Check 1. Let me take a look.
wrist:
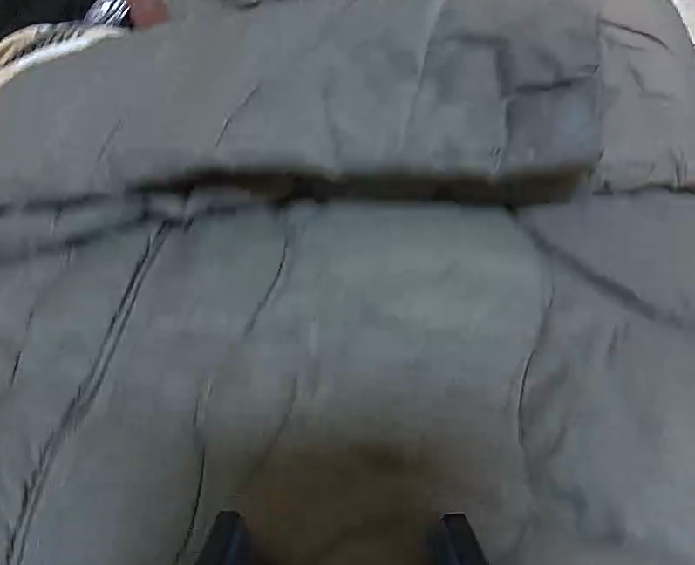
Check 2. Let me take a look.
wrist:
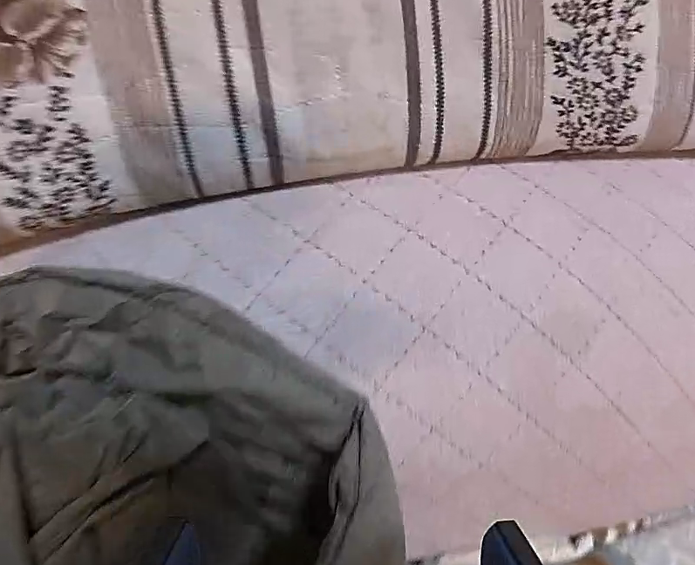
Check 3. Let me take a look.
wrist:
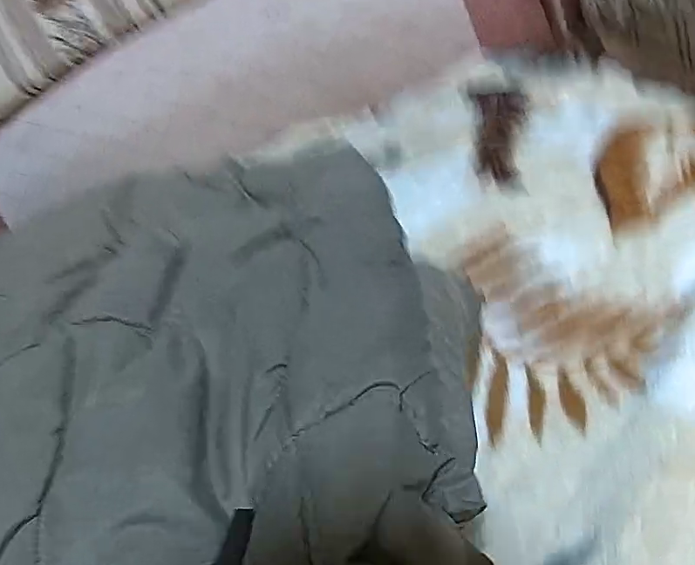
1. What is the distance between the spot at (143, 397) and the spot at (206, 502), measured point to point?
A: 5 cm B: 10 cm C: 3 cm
A: 5 cm
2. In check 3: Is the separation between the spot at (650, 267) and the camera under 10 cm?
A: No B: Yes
A: No
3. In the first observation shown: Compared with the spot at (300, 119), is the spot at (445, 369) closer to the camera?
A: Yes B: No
A: Yes
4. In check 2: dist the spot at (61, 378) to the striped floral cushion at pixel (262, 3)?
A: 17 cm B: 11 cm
A: 17 cm
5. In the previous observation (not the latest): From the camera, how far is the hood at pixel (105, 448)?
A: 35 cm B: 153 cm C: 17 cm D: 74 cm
C: 17 cm
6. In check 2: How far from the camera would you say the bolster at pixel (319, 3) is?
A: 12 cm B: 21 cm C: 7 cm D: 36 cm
B: 21 cm
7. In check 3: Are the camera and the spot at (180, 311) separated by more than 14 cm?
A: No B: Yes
B: Yes
